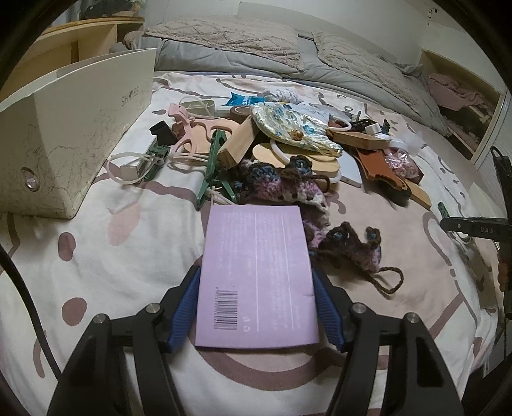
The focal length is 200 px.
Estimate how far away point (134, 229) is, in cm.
12.6
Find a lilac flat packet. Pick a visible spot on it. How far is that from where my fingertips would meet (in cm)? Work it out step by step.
Where the fingertips would meet: pixel (253, 271), depth ~ 13.1 cm
Lilac flat packet: pixel (253, 243), depth ~ 11.9 cm
Forward = object depth - fingertip depth = 11.9 - 13.1 = -1.2 cm
Right of the fingertips ~ 0.0 cm
Down from the fingertips ~ -2.0 cm
Total distance = sqrt(forward**2 + right**2 + down**2) = sqrt((-1.2)**2 + 0.0**2 + (-2.0)**2) = 2.3 cm
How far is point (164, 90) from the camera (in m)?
0.33
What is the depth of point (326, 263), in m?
0.13
